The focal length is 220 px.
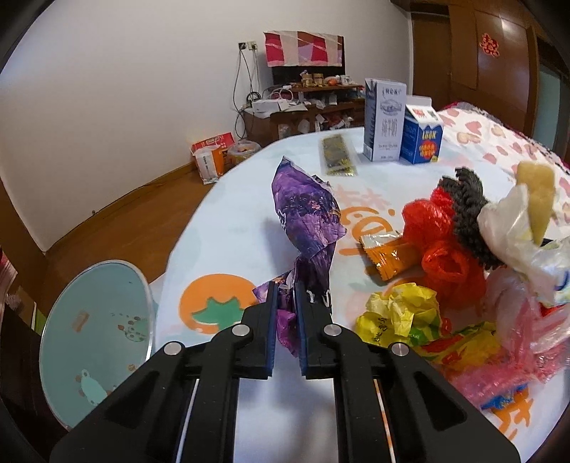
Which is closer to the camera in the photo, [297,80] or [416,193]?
[416,193]

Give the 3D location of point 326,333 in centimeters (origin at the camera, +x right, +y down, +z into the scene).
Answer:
(1.5, 3.6, 7.4)

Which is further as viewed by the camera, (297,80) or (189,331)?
(297,80)

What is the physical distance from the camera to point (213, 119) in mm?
1683

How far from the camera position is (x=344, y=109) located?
1.882 metres

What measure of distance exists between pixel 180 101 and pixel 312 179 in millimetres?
1858

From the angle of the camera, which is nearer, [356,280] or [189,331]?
[189,331]

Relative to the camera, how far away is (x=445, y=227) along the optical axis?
12.4cm

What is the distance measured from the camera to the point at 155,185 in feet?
5.488

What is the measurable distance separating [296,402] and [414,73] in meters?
4.608

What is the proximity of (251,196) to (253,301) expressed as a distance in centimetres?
14.2

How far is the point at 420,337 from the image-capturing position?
9.5 cm

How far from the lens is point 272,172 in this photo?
0.299m

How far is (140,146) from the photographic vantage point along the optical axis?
143.7 centimetres

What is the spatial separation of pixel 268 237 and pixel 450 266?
0.153 meters

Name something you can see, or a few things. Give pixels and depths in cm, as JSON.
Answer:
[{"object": "purple wrapper", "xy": [308, 217], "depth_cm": 14.4}]

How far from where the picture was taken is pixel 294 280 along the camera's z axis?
0.403ft

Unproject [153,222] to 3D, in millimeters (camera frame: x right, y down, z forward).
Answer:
(-914, -81, 1323)
